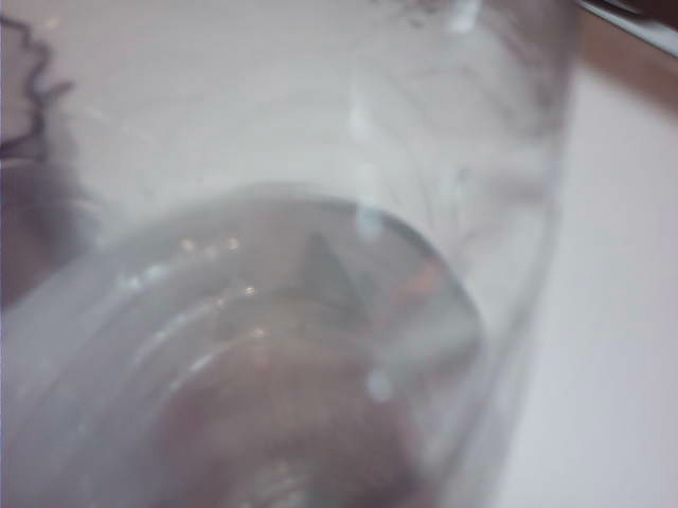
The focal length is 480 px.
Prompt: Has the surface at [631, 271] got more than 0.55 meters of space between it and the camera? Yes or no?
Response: no

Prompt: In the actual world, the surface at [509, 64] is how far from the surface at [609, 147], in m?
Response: 0.09 meters

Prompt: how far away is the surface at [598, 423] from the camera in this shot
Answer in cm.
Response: 20 centimeters

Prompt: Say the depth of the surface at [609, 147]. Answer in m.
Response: 0.32 meters

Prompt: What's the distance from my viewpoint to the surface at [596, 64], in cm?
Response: 39 centimeters

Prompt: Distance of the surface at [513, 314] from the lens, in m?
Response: 0.22 meters

